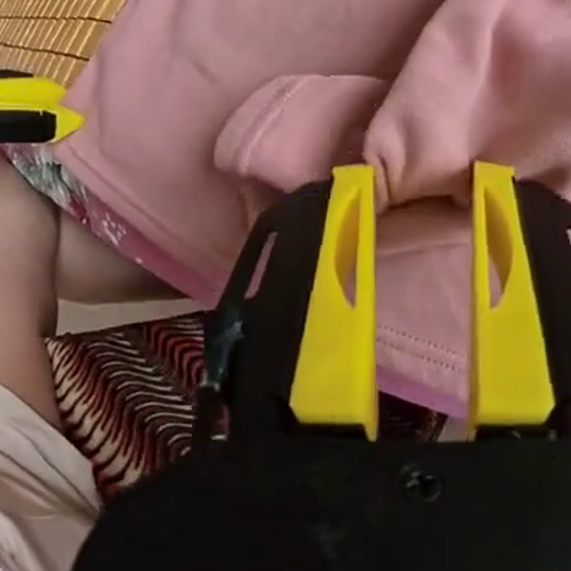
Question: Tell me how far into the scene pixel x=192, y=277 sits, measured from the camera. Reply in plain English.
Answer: About 27.5 cm from the camera.

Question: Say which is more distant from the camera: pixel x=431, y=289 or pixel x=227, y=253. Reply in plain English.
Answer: Pixel x=227, y=253, I'd say.

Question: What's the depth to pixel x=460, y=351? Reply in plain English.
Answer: Maybe 18.4 cm.

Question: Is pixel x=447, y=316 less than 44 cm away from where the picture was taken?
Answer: Yes.

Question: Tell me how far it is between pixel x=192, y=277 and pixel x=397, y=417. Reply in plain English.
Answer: Close to 27.8 cm.

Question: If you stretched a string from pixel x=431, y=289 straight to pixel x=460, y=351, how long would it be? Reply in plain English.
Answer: ~3.3 cm

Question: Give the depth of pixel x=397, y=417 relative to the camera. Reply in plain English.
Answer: Looks like 43.1 cm.

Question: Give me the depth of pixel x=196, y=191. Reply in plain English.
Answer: About 25.6 cm.

